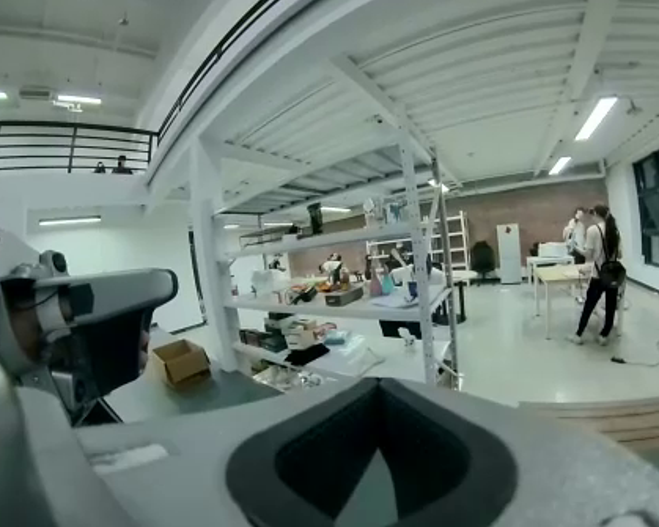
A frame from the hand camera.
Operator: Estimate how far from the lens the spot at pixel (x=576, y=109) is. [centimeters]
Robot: Maybe 162.0 centimeters.
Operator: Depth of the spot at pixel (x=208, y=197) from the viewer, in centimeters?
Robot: About 220.5 centimeters from the camera.
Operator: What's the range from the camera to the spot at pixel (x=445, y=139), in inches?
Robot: The spot at pixel (x=445, y=139) sits about 118.1 inches away.
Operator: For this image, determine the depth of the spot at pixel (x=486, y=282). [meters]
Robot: I'd estimate 5.057 meters.
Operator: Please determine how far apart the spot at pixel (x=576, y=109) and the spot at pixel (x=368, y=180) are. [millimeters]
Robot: 2936 millimeters or so.
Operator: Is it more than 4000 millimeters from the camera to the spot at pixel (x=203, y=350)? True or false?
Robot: False
